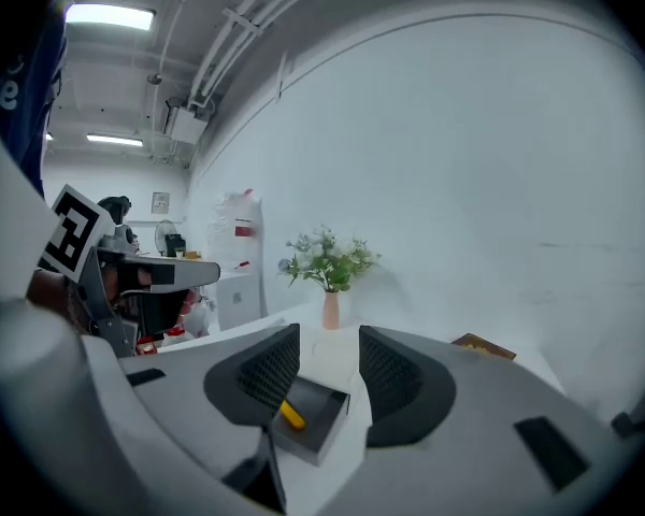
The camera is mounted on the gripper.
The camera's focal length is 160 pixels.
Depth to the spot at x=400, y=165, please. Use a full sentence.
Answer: The distance between the lens and the spot at x=400, y=165 is 0.475 meters.
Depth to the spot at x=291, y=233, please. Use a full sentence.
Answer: The distance between the lens and the spot at x=291, y=233 is 0.835 meters.
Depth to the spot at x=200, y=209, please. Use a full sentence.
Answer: The distance between the lens and the spot at x=200, y=209 is 2.271 meters.
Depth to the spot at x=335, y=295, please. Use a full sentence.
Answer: The distance between the lens and the spot at x=335, y=295 is 0.534 meters.
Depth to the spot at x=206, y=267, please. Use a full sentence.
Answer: The distance between the lens and the spot at x=206, y=267 is 0.162 meters.
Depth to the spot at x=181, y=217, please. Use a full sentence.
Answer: The distance between the lens and the spot at x=181, y=217 is 3.694 meters.
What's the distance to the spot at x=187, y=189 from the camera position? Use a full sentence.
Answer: The camera's distance to the spot at x=187, y=189 comes out to 3.436 meters.
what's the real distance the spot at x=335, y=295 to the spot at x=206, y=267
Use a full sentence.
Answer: As the crow flies, the spot at x=335, y=295 to the spot at x=206, y=267 is 0.426 meters.
